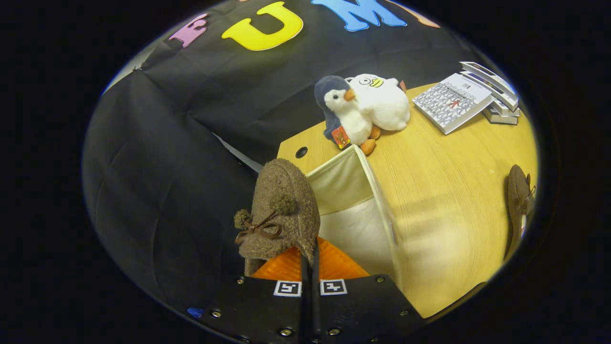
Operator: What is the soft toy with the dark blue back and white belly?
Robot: A plush penguin
Operator: Going by depth from the camera, is the white plush duck at x=382, y=101 the nearer one relative to the light wood-grain tabletop at x=444, y=191? Write 1 for yes and 0 for no.
Robot: 0
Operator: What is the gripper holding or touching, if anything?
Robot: The gripper is holding a brown slipper-like shoe with a bow and pom-poms.
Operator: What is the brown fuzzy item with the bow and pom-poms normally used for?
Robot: It is worn on the foot to keep it warm and comfortable.
Operator: What's the additional depth of point x=226, y=87 compared with point x=414, y=100? Roughly is fine. Use a full sentence.
Robot: Depth-wise, point x=226, y=87 exceeds point x=414, y=100 by 187 mm.
Operator: Camera-to-orange beak at x=349, y=95 range? Roughly is fine. Use a full sentence.
Robot: The estimated depth of the orange beak at x=349, y=95 from the camera is 290 mm.
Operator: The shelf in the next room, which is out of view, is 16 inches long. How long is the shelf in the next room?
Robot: 16 inches
